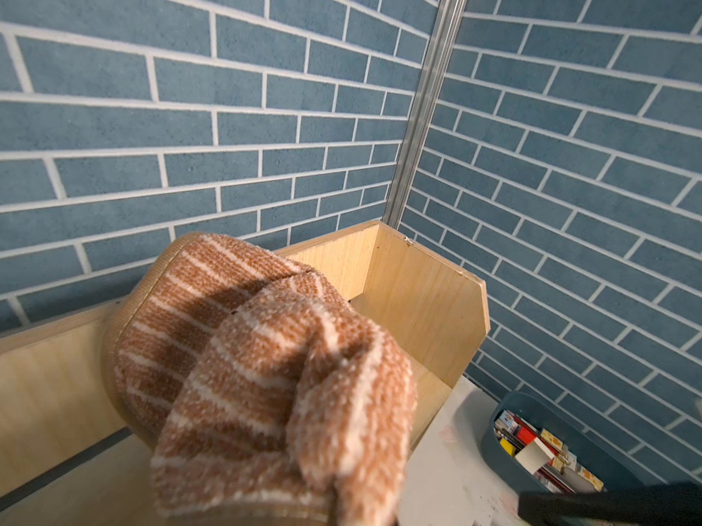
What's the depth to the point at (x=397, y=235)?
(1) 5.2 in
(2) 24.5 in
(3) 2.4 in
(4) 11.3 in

(4) 11.3 in

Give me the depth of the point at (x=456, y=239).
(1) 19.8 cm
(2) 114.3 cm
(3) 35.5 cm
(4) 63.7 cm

(4) 63.7 cm

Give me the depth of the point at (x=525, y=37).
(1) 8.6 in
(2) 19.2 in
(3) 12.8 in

(2) 19.2 in

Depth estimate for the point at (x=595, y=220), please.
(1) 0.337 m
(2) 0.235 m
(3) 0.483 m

(3) 0.483 m

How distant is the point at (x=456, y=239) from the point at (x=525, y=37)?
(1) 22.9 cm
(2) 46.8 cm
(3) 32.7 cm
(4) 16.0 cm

(3) 32.7 cm

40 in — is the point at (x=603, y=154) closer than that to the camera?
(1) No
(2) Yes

(2) Yes

